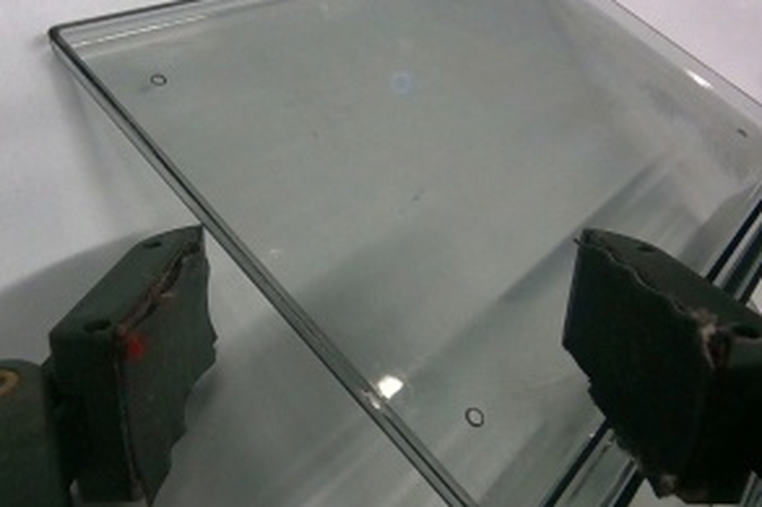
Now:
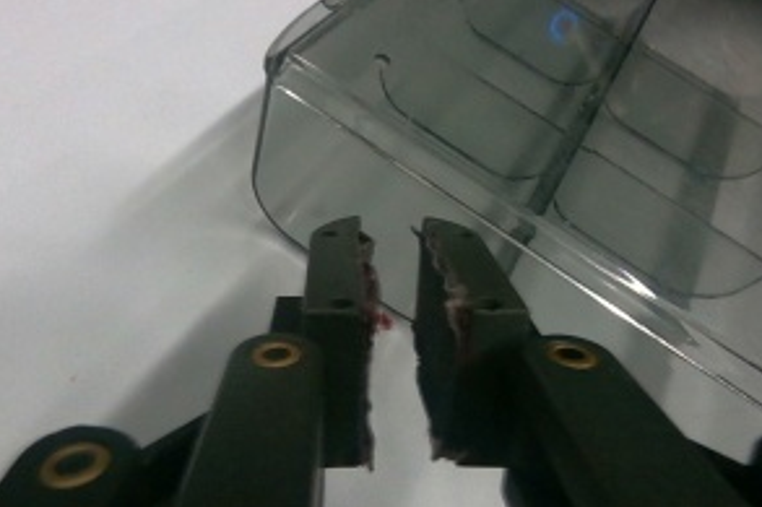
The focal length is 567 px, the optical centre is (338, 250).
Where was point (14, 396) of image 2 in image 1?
out of view
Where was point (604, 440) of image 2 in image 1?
on the gripper
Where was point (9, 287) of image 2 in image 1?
out of view
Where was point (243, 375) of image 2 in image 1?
on the gripper
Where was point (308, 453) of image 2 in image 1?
on the gripper
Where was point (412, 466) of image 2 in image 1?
out of view
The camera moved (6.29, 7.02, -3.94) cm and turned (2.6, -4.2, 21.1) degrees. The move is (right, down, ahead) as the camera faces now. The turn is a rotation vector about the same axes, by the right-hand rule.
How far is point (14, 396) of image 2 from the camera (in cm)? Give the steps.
Same point in image 1: out of view, so can't triangulate
Depth by eye ≈ 10.9 cm
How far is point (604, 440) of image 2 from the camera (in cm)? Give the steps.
Same point in image 1: it moves with the camera, so can't triangulate
Depth by eye ≈ 5.8 cm
